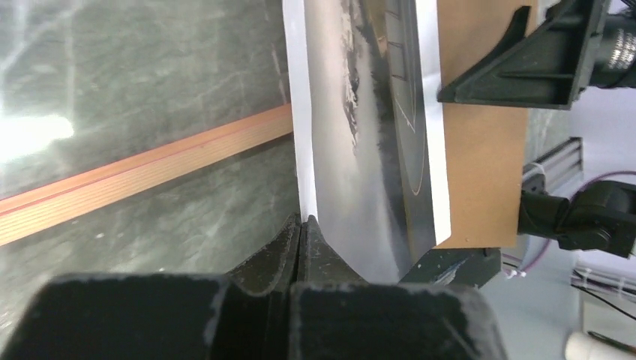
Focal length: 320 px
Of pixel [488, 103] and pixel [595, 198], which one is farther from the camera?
pixel [595, 198]

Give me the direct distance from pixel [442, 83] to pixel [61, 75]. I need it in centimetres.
34.4 cm

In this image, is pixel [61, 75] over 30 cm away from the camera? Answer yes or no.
no

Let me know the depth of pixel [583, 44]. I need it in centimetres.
22.9 cm

